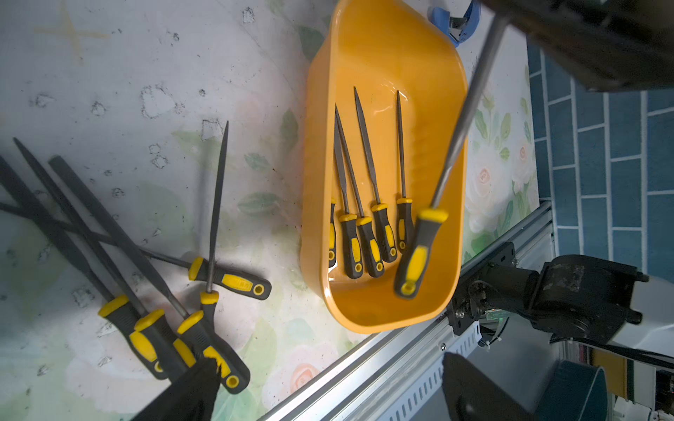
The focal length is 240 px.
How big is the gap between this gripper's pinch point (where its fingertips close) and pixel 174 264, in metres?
0.132

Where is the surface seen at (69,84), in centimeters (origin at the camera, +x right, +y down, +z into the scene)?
(-15.3, -7.5, 13.8)

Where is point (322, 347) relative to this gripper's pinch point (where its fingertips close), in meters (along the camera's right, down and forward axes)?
(-0.009, 0.068, 0.140)

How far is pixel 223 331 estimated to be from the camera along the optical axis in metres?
0.187

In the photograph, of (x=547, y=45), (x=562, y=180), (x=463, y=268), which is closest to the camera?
(x=547, y=45)

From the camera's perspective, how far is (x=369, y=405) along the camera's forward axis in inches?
10.61

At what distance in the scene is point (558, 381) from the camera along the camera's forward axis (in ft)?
1.724

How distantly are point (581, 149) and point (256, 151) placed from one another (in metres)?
0.628

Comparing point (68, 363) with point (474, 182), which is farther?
point (474, 182)

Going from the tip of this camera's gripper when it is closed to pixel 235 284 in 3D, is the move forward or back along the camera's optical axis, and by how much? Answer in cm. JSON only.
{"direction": "forward", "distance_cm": 8.2}

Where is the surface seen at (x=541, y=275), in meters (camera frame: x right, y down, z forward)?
(0.276, 0.067, 0.309)

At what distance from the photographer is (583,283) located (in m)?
0.259

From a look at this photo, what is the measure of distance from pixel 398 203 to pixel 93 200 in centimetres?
25.7

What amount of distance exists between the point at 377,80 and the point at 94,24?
0.726 feet

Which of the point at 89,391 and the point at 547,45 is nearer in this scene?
the point at 547,45

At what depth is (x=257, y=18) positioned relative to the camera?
7.50 inches

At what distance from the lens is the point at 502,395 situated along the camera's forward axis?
67 mm

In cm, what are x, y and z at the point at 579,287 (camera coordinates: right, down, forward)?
(27.3, 6.8, 25.8)

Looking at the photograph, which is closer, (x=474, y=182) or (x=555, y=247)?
(x=474, y=182)

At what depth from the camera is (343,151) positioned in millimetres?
233

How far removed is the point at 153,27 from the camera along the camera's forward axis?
0.515ft

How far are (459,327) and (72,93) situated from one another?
0.451m

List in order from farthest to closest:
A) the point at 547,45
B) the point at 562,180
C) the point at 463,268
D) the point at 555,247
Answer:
the point at 555,247 > the point at 562,180 > the point at 463,268 > the point at 547,45

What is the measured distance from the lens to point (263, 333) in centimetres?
20.4

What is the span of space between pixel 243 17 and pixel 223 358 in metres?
0.237

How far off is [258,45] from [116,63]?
3.80 inches

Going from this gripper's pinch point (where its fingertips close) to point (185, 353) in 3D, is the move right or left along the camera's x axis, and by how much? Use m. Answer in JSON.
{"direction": "left", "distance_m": 0.095}
